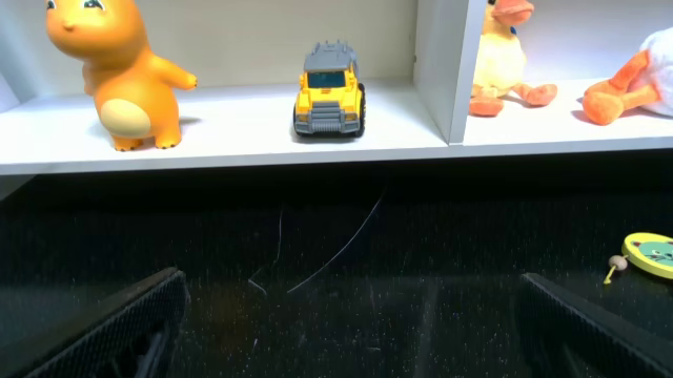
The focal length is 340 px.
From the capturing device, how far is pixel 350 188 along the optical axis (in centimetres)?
42.1

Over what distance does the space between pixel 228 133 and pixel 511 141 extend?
0.26 m

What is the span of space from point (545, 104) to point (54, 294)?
1.679ft

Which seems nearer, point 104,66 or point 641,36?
point 104,66

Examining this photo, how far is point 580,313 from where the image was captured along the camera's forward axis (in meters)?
0.07

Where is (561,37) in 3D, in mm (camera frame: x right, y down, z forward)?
(282, -186, 410)

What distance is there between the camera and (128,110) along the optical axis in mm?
286

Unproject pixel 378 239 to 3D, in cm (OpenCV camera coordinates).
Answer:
(4.9, 5.0, 34.0)

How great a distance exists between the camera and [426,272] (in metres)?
0.30

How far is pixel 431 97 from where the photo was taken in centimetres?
34.5

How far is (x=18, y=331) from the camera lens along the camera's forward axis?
271 millimetres

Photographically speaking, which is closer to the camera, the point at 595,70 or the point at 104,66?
the point at 104,66

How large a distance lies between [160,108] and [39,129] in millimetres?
191

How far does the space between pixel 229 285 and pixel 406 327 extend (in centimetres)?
15.3

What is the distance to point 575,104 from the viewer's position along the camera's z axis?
35.8 centimetres

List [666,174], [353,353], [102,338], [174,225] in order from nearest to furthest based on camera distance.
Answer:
[102,338] < [353,353] < [174,225] < [666,174]

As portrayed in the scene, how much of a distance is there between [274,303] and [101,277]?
0.564 feet

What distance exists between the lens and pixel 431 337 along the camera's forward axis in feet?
0.82

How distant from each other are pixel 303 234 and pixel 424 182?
17.2cm

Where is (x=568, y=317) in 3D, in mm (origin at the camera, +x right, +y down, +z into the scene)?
(54, 29, 76)

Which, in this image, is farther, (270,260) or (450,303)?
(270,260)

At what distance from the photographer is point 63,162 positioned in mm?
307

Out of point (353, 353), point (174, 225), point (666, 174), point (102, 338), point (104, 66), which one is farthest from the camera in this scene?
point (666, 174)
